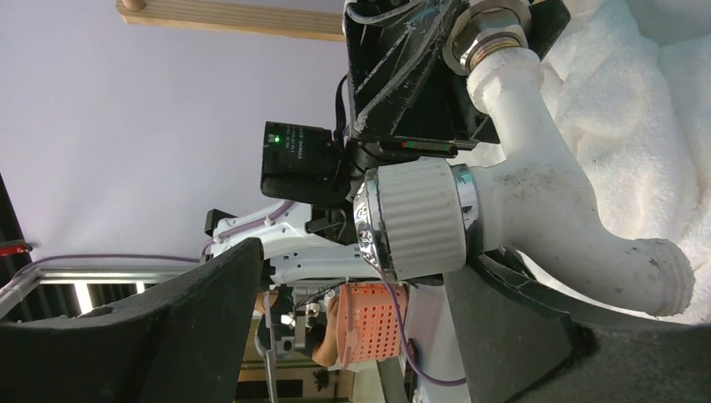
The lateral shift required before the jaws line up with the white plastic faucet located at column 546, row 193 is 0.056 m right.
